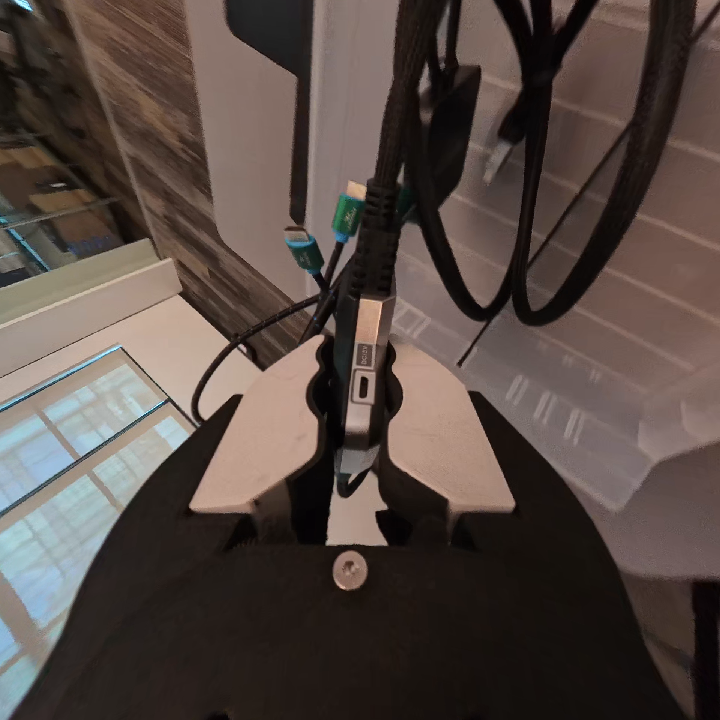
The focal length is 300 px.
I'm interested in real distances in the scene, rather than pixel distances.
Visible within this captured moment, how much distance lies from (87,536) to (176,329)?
5.540 ft

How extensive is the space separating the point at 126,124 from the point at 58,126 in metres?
1.396

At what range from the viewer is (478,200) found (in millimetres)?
235

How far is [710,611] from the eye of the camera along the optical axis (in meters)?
0.490

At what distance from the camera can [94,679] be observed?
40mm

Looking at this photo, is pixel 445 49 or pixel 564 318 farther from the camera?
pixel 564 318

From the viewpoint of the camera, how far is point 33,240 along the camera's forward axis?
8.322 feet

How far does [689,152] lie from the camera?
0.160 metres

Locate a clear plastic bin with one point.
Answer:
(584,350)

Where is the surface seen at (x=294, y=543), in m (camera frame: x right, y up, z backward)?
(-0.013, -0.035, -0.057)

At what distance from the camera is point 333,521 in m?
2.300

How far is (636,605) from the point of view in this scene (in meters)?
1.446

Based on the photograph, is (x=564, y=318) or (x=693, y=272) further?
(x=564, y=318)

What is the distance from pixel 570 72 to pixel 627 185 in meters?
0.158

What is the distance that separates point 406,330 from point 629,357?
171 mm

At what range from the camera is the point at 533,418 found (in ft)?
0.738

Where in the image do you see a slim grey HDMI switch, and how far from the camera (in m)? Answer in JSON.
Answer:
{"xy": [364, 374], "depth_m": 0.099}

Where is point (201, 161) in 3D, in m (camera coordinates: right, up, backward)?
(-0.861, 1.079, -1.641)

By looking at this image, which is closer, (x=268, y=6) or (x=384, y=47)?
(x=384, y=47)

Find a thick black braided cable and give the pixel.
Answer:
(393, 136)
